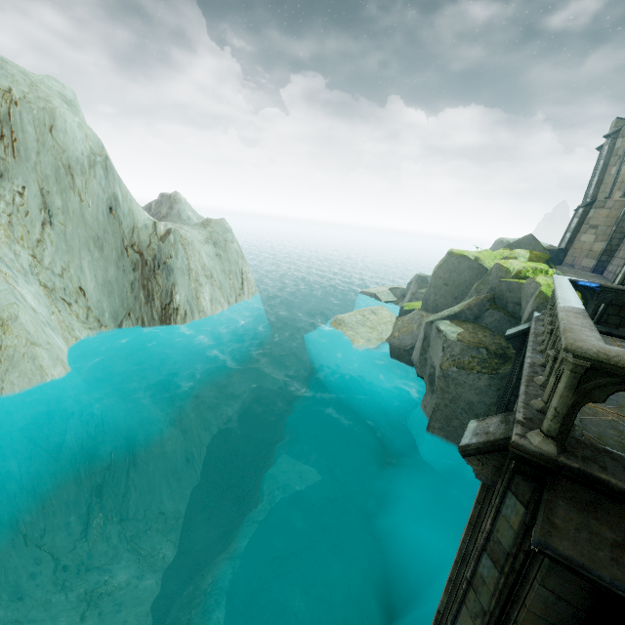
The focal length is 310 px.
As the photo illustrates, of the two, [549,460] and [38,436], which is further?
[38,436]

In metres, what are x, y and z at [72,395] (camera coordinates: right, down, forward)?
(-10.64, 3.66, 13.88)

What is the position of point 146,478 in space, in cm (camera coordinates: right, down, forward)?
(-849, 849, 1603)

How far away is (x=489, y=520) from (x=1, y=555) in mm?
15847

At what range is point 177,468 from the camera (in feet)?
57.5

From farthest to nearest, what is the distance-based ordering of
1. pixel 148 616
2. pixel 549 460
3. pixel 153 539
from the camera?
pixel 153 539 > pixel 148 616 > pixel 549 460

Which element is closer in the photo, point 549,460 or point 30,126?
point 549,460

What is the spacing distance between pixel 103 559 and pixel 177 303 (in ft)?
43.9

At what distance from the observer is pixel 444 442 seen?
488 inches

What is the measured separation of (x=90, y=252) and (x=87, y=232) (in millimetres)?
1092

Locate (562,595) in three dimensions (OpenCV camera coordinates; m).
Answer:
(2.87, 3.25, 3.59)

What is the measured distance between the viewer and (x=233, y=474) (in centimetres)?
2034

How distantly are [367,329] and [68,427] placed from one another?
59.1 ft

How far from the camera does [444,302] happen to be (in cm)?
2119

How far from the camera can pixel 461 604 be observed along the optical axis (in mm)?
4984

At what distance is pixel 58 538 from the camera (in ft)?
42.1

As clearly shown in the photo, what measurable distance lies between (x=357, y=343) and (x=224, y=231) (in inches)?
597

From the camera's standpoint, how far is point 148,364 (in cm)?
1927

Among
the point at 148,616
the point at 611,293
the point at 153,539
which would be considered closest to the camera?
the point at 611,293

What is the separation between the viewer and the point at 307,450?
16.3m

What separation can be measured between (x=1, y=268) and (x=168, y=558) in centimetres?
1547

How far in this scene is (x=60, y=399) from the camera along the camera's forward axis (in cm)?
1345

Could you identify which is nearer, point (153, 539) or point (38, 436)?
point (38, 436)
